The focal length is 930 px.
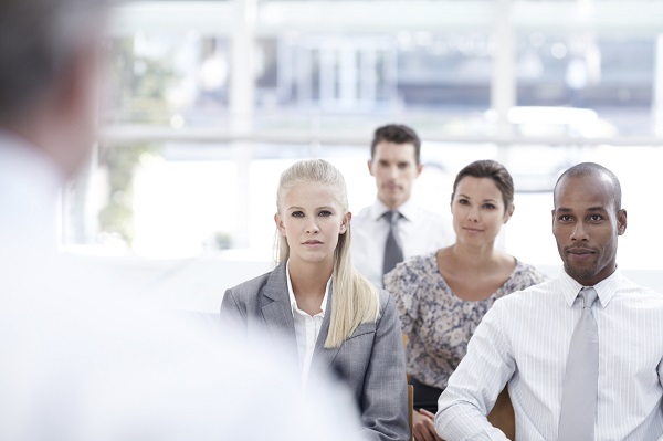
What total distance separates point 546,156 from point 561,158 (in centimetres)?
10

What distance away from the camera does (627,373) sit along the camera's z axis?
230cm

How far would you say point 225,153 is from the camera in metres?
6.20

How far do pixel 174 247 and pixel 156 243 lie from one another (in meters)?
0.15

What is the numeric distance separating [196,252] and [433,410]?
3390 mm

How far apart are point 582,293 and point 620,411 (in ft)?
1.03

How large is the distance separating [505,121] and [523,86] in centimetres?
236

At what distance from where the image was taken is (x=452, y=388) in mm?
2414

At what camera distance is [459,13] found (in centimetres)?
700

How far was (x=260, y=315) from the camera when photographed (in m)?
2.46

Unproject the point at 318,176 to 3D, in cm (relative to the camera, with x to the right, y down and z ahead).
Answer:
(-4, -12, 261)

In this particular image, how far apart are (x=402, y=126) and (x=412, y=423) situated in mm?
1735

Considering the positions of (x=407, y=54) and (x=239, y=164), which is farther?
(x=407, y=54)

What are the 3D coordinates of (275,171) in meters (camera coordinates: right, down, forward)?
(-0.36, -0.31, 5.98)

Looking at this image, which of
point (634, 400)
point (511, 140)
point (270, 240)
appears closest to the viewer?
point (634, 400)

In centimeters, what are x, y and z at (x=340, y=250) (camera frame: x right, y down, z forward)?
(3, 8, 260)

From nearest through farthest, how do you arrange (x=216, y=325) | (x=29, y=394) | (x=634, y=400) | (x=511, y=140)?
(x=29, y=394), (x=216, y=325), (x=634, y=400), (x=511, y=140)

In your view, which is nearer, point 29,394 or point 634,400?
point 29,394

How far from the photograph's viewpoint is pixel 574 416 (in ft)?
7.44

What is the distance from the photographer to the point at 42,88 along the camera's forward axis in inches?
17.1

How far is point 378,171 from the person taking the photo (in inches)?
158

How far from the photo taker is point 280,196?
2.66 meters

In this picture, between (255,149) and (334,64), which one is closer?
(255,149)
